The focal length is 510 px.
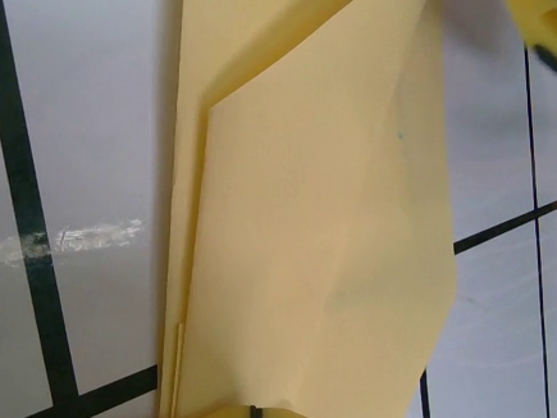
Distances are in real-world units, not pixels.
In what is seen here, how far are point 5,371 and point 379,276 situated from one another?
0.299ft

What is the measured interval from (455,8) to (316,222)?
0.097m

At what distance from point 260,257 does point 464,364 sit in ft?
0.324

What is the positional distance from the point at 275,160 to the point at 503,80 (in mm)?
127

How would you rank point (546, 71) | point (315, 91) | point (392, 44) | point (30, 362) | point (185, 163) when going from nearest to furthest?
1. point (30, 362)
2. point (185, 163)
3. point (315, 91)
4. point (392, 44)
5. point (546, 71)

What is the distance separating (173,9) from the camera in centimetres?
8.9

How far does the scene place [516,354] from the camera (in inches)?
7.70

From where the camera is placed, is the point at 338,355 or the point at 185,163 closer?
the point at 185,163

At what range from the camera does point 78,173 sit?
0.075 metres

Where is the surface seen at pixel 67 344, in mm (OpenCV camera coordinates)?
(-31, 20, 72)

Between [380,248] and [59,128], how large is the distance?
0.280 ft

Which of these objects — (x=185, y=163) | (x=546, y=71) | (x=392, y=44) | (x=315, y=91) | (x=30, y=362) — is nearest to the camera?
(x=30, y=362)

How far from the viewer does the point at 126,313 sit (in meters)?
0.079

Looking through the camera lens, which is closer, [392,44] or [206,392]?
[206,392]

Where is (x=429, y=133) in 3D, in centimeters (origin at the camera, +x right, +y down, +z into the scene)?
(4.4, -2.2, 15.2)

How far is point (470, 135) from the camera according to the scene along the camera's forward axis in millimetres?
172

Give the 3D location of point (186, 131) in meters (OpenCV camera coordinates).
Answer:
(-0.016, -0.013, 0.089)

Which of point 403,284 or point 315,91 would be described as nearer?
point 315,91

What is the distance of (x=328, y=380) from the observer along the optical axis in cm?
11.4

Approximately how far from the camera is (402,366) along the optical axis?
0.137m

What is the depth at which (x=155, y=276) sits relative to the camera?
8.4 centimetres

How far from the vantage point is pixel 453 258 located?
161mm

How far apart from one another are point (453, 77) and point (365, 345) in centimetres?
9.1
